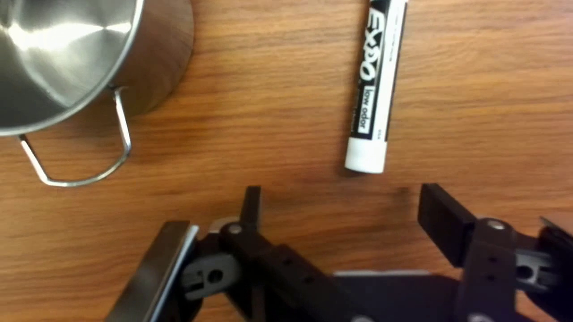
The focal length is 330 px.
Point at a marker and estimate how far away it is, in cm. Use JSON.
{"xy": [381, 79], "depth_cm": 15.8}
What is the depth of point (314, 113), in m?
0.173
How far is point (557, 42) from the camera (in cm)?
17.0
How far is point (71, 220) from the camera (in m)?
0.181
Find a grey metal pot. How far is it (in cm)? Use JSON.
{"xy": [90, 50], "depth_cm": 16.7}
